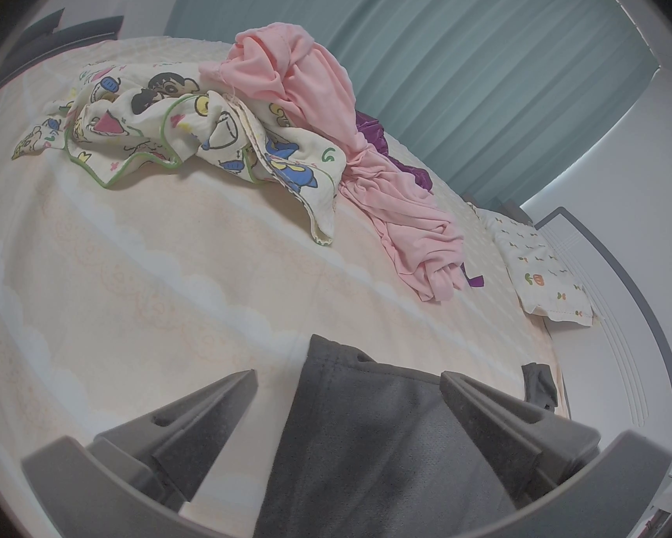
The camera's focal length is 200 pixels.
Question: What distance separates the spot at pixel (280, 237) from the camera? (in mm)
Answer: 144 mm

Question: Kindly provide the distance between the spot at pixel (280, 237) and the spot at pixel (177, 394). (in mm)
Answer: 113 mm

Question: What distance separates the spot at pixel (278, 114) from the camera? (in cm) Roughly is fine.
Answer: 15 cm

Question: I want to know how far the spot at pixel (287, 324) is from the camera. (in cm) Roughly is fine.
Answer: 11 cm

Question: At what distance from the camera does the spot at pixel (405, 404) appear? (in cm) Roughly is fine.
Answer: 10 cm

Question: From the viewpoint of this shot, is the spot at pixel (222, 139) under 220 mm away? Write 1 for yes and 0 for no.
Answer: 1

